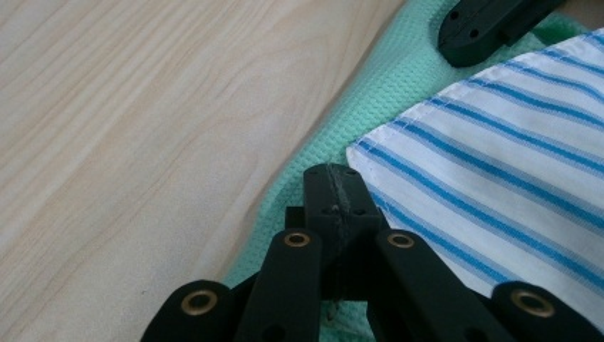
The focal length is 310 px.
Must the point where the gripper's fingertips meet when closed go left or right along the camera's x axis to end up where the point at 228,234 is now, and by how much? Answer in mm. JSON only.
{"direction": "left", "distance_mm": 37}

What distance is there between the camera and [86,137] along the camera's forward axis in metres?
0.123

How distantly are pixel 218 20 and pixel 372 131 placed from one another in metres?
0.100

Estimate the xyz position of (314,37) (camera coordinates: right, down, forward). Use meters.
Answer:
(0.007, -0.064, 0.148)

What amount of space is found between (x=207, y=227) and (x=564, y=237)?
117mm

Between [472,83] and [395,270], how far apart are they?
0.262 ft

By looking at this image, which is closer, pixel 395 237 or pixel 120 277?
pixel 395 237

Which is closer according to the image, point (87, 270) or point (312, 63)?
point (87, 270)

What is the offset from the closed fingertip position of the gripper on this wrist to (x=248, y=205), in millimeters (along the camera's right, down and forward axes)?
(-30, 7, 4)

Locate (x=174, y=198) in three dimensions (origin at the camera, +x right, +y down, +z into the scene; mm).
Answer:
(-48, 11, 116)

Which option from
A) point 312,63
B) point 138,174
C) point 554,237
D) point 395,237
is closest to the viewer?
point 395,237

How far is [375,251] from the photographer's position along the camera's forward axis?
0.230ft

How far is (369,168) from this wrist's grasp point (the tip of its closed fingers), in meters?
0.020

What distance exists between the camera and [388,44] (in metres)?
0.139

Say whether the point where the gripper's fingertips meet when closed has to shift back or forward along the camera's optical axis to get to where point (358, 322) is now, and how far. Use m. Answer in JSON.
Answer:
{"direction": "back", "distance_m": 0.034}

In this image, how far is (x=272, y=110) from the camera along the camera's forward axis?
0.132 metres

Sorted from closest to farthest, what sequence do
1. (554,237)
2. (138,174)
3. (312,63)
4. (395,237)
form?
1. (395,237)
2. (554,237)
3. (138,174)
4. (312,63)

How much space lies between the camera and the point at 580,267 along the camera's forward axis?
3.62 inches

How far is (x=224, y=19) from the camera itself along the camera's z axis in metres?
0.149

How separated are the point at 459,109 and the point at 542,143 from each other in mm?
28

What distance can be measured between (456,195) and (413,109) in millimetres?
32

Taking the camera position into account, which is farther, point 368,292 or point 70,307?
point 70,307

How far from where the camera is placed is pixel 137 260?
10.8 cm

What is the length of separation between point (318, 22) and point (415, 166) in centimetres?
9.3

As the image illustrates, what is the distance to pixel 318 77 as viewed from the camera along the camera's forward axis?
139 mm

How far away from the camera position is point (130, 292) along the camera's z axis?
10.4 cm

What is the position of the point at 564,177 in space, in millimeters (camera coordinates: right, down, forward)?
(83, 2, 96)
